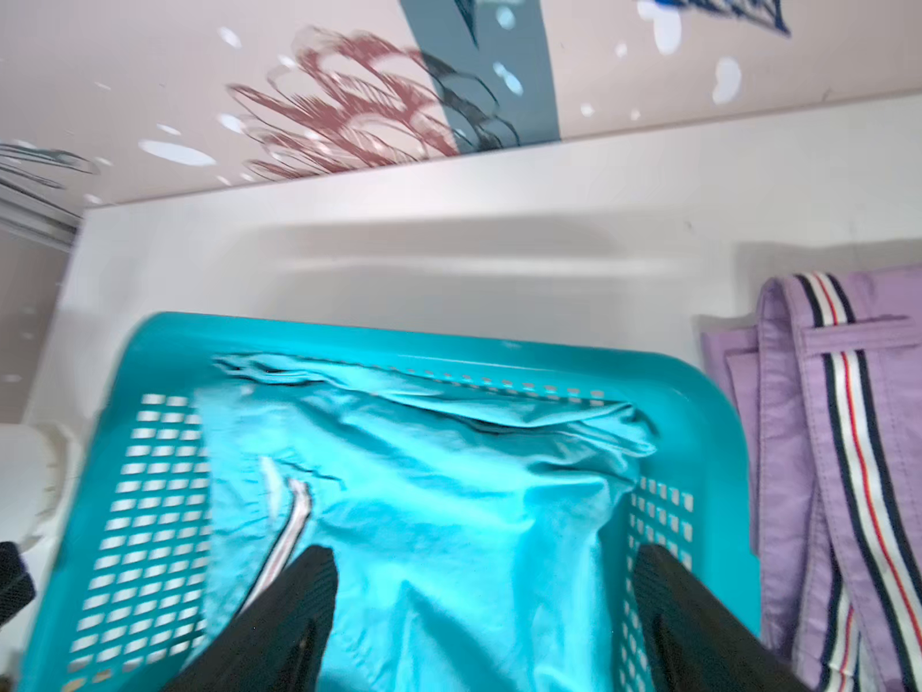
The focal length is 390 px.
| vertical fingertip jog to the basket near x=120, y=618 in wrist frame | 15.8 cm down |
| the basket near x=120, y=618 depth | 23.6 cm |
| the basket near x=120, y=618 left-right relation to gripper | left |
